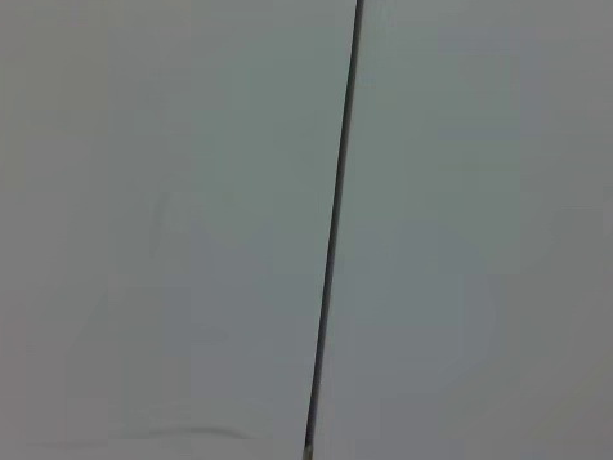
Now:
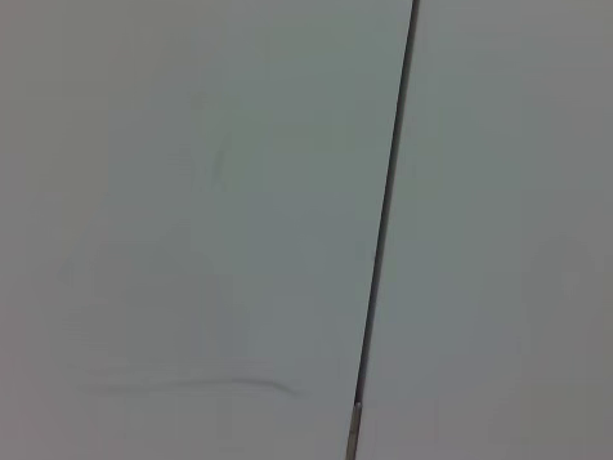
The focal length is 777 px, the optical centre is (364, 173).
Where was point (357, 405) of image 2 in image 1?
[307, 448]
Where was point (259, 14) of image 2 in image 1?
[197, 62]
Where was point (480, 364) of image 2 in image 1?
[431, 402]
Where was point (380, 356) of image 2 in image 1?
[330, 399]
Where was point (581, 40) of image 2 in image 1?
[518, 77]
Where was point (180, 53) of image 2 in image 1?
[118, 103]
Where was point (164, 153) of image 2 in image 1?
[103, 205]
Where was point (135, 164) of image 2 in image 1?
[74, 216]
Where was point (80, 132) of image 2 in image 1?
[17, 186]
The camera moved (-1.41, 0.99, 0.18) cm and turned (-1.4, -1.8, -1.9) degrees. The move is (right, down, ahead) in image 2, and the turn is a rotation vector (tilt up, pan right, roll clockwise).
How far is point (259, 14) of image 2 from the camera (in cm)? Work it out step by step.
Same point in image 1: (197, 62)
Lens distortion: small
Without the rotation = (197, 62) rotated by (1.4, 1.8, 1.9) degrees = (226, 38)
Shift in x = 226 - 259 = -33 px
Pixels from centre = 226 - 364 = -138 px
Depth = (focal length × move right - pixels from centre × move ahead) / shift = (777 × (-1.41) - (-138) × 0.18) / (-33) = (-1095.57 - (-24.84)) / (-33) = -1070.73 / (-33) = 32.4 cm
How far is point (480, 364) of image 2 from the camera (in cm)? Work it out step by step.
Same point in image 1: (431, 402)
Lens distortion: small
Without the rotation = (431, 402) rotated by (1.4, 1.8, 1.9) degrees = (448, 385)
Shift in x = 448 - 480 = -32 px
Pixels from centre = 448 - 364 = 84 px
Depth = (focal length × move right - pixels from centre × move ahead) / shift = (777 × (-1.41) - 84 × 0.18) / (-32) = (-1095.57 - 15.12) / (-32) = -1110.69 / (-32) = 34.7 cm
